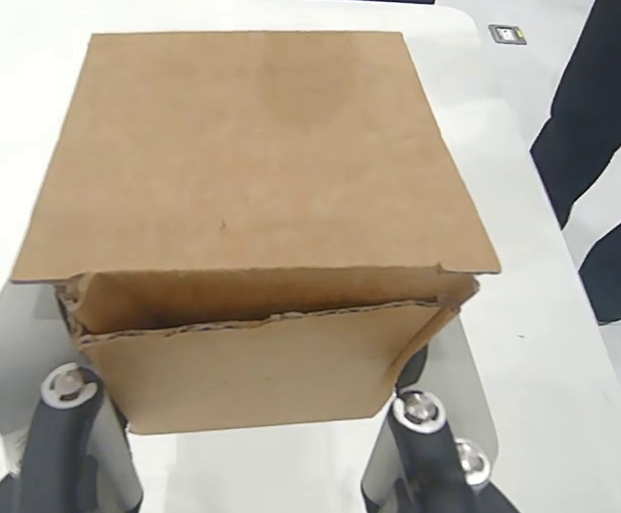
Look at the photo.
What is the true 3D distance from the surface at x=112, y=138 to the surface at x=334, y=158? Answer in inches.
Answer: Somewhere around 2in.
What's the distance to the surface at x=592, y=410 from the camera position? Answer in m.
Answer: Looks like 0.28m.
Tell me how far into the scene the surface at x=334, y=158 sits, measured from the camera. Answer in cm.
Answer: Approximately 10cm.
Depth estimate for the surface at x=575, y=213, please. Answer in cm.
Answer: The camera is 139cm from the surface at x=575, y=213.
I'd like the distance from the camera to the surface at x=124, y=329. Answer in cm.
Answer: Depth: 9cm.
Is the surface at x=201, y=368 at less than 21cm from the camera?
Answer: Yes.
